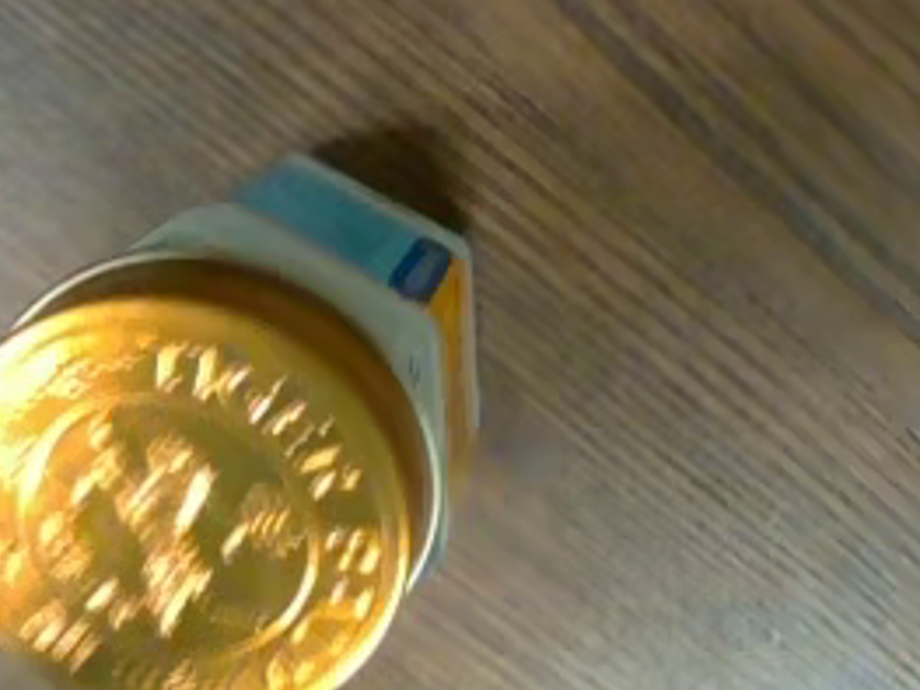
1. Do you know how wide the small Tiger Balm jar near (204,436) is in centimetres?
approx. 4.0 centimeters
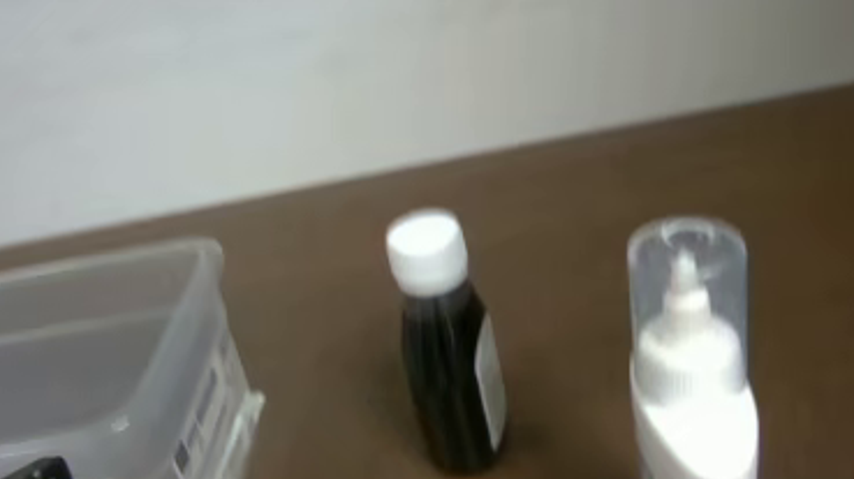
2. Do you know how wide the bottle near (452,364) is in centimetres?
approx. 3.9 centimeters
